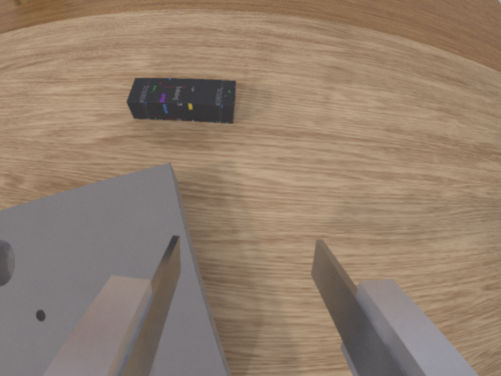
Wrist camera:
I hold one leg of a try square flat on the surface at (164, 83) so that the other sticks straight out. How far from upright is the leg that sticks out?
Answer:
~0°
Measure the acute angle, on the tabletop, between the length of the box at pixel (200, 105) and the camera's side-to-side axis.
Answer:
~3°
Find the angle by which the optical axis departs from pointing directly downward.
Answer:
~23°
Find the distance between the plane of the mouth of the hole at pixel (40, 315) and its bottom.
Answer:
~6 mm
